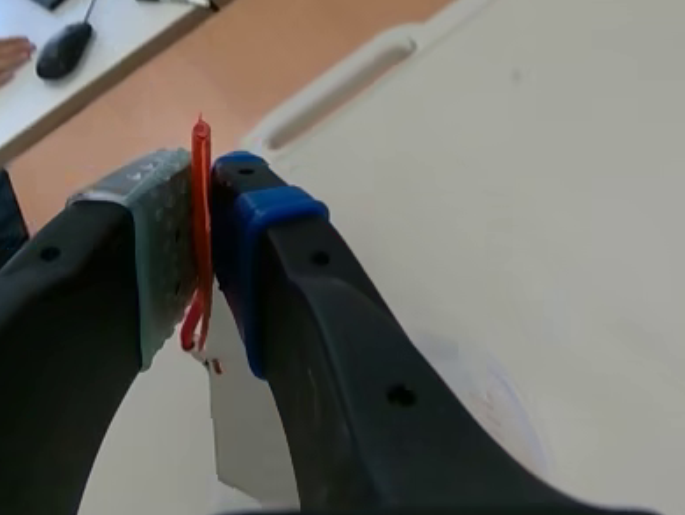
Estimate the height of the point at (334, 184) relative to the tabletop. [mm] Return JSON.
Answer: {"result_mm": 0}
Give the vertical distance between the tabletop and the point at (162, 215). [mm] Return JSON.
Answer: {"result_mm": 202}
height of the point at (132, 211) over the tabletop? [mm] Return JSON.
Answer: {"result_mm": 211}
